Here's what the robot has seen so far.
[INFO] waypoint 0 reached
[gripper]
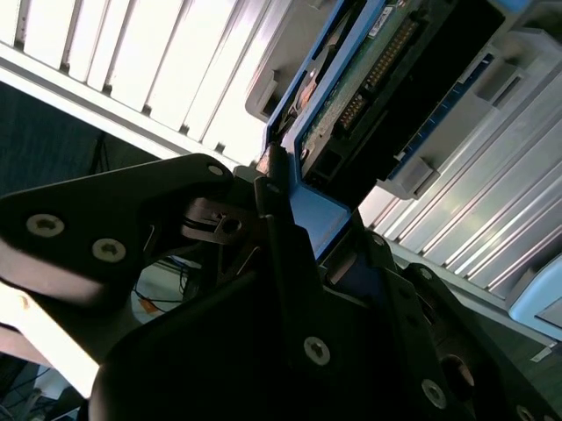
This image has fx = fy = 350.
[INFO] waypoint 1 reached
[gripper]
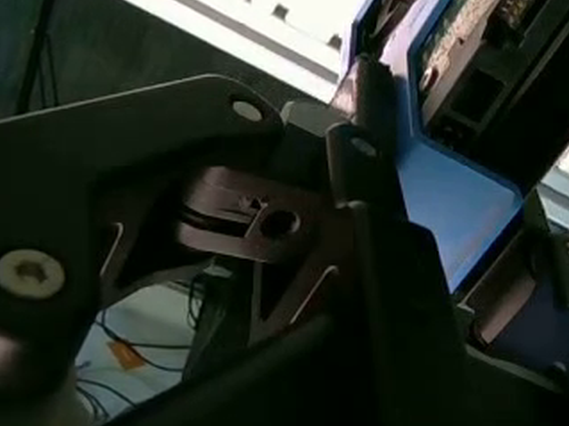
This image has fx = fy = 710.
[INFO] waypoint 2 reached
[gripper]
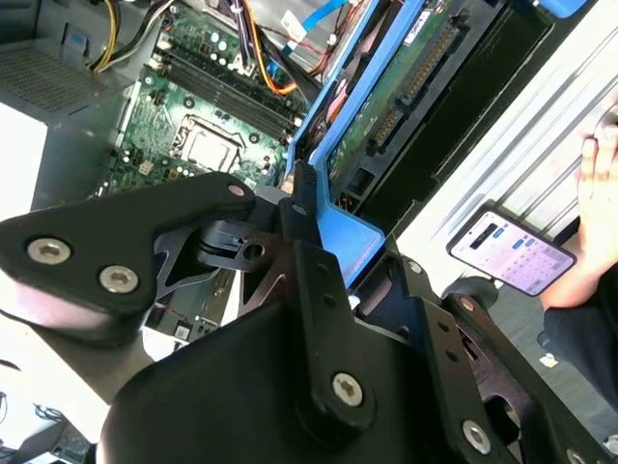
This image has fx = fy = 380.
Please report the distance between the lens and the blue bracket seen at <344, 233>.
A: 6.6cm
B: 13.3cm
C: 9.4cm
B: 13.3cm
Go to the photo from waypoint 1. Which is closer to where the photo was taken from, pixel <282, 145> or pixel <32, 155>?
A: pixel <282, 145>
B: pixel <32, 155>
B: pixel <32, 155>
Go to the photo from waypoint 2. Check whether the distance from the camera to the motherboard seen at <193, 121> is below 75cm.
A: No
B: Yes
B: Yes
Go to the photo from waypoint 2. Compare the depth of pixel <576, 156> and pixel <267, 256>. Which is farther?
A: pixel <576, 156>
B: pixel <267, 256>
A: pixel <576, 156>
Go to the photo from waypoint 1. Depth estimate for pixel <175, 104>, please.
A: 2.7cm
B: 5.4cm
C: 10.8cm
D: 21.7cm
C: 10.8cm
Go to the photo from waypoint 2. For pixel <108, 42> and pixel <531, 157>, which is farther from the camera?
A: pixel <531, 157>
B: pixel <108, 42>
A: pixel <531, 157>
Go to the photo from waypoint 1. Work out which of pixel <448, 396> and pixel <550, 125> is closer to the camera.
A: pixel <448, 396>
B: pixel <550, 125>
A: pixel <448, 396>
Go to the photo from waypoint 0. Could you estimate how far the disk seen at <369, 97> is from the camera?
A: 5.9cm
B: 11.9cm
B: 11.9cm
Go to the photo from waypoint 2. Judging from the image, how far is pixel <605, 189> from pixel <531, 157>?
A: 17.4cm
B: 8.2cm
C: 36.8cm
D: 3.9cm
B: 8.2cm
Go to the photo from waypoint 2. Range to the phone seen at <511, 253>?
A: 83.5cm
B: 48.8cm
B: 48.8cm
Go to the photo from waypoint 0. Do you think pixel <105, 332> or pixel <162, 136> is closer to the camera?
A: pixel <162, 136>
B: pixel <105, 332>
B: pixel <105, 332>
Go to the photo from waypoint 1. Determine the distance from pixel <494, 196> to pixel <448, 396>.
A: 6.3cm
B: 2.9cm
A: 6.3cm
